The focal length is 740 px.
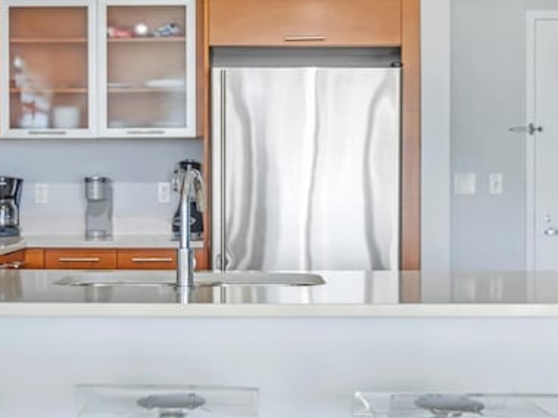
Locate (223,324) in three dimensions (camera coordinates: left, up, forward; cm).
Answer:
(16, -32, 206)

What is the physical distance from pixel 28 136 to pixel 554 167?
295 cm

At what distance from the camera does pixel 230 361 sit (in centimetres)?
206

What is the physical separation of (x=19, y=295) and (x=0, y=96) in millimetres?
2318

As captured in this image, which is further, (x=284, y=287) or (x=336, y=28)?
(x=336, y=28)

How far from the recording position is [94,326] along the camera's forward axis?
80.1 inches

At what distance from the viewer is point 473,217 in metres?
4.31

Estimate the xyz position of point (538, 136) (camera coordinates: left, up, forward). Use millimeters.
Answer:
(-1465, 415, 4307)

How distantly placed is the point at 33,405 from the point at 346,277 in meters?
1.03

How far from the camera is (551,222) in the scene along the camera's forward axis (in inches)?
171

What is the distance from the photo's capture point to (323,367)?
2067mm

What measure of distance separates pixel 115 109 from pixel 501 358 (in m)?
2.65

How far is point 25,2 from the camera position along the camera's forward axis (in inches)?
157

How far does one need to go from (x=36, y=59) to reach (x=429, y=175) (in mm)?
2208

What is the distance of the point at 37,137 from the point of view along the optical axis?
13.2ft

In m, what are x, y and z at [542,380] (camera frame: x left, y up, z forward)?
(-0.72, -0.47, 2.09)

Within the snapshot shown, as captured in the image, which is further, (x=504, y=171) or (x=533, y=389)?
(x=504, y=171)

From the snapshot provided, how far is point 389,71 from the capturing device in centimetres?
374

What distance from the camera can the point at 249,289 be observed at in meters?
2.15

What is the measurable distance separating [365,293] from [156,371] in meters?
0.61

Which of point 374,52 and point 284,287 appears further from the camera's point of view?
point 374,52
